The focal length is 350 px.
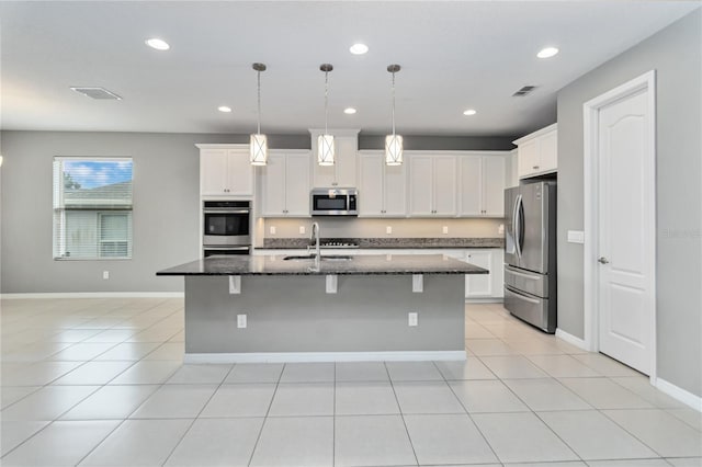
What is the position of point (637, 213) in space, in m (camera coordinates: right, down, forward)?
(2.40, -0.17, 2.91)

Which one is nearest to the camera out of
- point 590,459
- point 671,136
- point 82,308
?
point 590,459

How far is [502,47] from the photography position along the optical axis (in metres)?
2.96

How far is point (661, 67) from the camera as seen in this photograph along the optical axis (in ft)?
8.65

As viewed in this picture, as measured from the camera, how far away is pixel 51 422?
2201mm

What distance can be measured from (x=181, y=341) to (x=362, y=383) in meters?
2.13

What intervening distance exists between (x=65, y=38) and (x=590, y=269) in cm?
507

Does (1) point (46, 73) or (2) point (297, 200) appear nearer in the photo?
(1) point (46, 73)

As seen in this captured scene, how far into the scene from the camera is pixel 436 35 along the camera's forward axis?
9.08 feet

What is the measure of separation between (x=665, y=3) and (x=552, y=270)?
253 cm

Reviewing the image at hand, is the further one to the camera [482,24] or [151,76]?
[151,76]

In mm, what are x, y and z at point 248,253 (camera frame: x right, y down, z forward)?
(-1543, 305, 5242)

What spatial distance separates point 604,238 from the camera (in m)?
3.28

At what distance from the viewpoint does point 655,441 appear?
2.00 metres

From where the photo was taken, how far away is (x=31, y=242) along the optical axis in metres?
5.70

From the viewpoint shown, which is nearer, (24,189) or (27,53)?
(27,53)

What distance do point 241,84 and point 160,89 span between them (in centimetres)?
96

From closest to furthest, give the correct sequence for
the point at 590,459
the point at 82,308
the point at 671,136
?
1. the point at 590,459
2. the point at 671,136
3. the point at 82,308

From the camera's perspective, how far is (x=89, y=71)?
3457mm

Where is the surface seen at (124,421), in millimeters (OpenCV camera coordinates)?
(-1440, 1196, 2215)

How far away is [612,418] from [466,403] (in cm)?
89

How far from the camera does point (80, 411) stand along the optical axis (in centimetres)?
234

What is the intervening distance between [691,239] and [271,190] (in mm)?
4769
